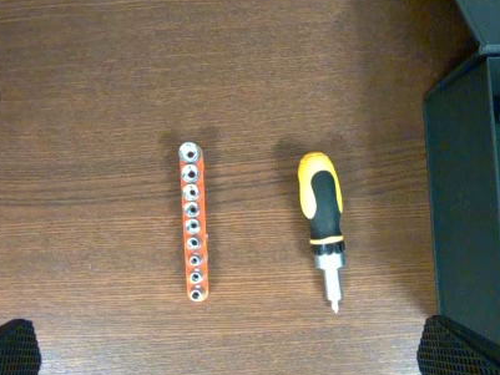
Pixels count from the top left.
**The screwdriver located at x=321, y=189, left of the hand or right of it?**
Right

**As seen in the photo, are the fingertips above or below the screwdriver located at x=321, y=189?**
Below

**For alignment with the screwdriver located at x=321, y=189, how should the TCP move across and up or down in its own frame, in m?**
Right: 0.064 metres, down: 0.050 metres

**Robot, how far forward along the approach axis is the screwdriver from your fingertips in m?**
0.191 metres

